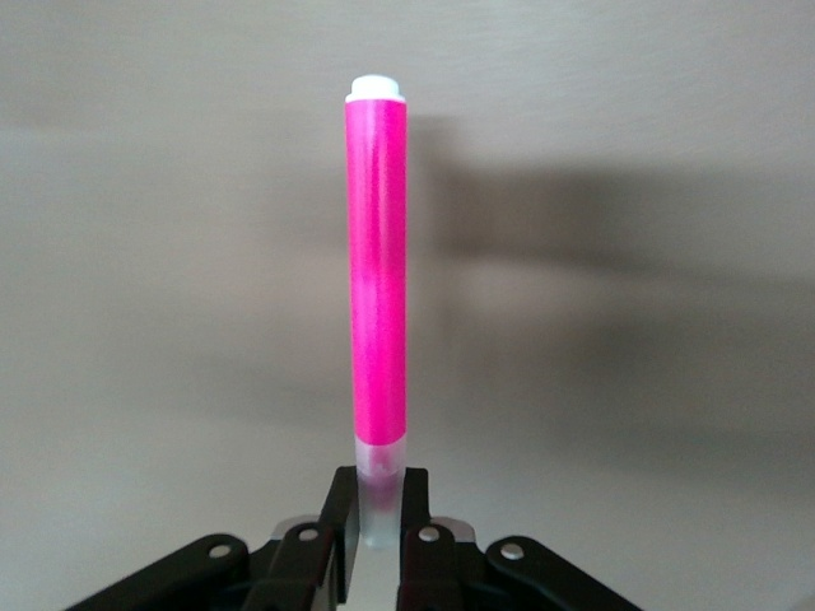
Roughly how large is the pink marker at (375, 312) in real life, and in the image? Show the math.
Real span ≈ 12.8 cm
Opposite edges: (375, 75), (375, 545)
Span in pixels = 545 - 75 = 470 px
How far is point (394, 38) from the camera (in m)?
0.159
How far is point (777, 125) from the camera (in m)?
0.148
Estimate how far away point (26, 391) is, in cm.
25.2
